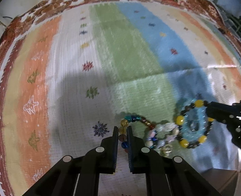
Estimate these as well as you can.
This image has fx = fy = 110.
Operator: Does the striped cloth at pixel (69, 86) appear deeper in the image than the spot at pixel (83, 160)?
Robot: Yes
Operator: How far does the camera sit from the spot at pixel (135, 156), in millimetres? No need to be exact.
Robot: 72 mm
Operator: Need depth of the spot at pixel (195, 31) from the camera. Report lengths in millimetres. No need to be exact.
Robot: 273 mm
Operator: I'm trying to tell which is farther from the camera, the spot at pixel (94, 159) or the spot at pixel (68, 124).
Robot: The spot at pixel (68, 124)
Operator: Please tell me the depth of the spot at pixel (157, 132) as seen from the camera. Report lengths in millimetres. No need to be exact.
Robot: 144 mm
